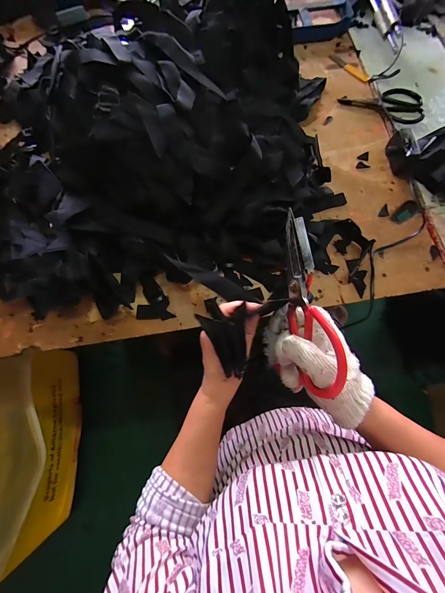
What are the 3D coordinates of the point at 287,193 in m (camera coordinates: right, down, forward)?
(0.108, -0.172, 0.445)

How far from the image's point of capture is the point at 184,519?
30.4 cm

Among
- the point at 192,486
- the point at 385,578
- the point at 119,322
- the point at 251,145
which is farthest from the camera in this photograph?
the point at 119,322

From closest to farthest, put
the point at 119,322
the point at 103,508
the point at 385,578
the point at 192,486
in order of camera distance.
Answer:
the point at 385,578 → the point at 192,486 → the point at 119,322 → the point at 103,508

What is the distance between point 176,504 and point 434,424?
1135 millimetres

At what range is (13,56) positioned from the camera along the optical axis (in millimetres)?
626

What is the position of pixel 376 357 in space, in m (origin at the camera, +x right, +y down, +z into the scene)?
(0.633, 0.252, 1.098)

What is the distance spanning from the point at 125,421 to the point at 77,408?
0.729ft

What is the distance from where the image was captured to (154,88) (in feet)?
1.290

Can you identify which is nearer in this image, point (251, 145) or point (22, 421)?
point (251, 145)

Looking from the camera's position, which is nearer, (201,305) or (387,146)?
(201,305)

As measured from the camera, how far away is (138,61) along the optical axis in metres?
0.391

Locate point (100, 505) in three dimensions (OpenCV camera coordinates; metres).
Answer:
(-0.475, 0.813, 1.039)

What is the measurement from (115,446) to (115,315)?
92.4 centimetres

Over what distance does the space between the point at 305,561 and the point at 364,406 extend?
14.7 centimetres

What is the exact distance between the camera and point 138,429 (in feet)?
3.815

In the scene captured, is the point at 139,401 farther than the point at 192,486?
Yes

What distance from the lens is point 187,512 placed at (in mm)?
307

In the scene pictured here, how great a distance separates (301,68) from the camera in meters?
0.608

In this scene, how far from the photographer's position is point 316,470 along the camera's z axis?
264 millimetres

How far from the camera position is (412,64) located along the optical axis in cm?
59.0

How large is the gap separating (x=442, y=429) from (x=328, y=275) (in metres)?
0.943

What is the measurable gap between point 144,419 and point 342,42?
55.39 inches
